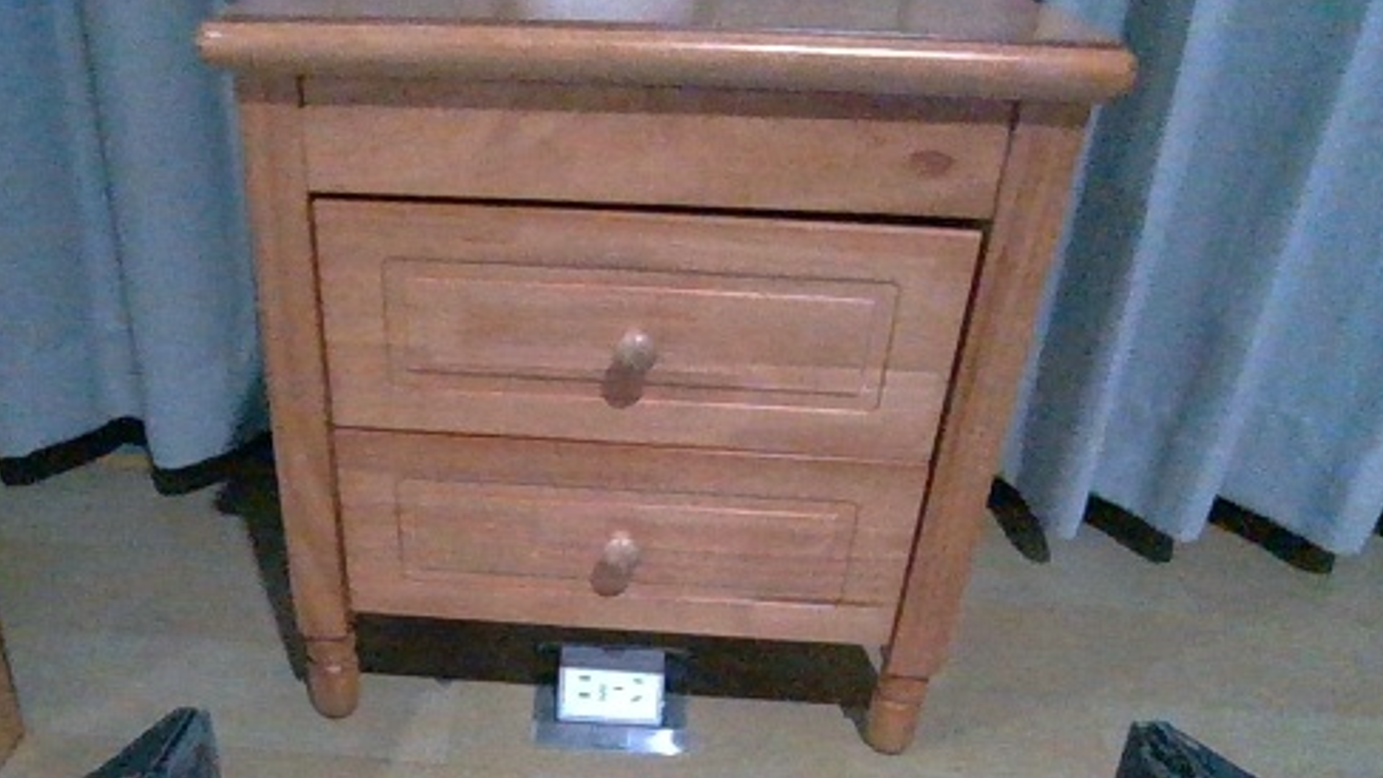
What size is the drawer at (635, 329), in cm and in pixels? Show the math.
True size ≈ 35.6 cm
Edge pixels: (325, 313), (954, 346)
Size in pixels = √((954 - 325)² + (346 - 313)²) = 630 px
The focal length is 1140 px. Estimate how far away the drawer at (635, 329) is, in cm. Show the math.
Distance = focal length × true size / size in pixels = 1140 × 35.6 / 630 = 64.4 cm
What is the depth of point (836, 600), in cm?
72.8
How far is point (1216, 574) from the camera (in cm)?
104.1
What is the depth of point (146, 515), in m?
1.090
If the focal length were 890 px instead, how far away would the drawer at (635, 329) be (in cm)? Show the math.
Distance = focal length × true size / size in pixels = 890 × 35.6 / 630 = 50.3 cm
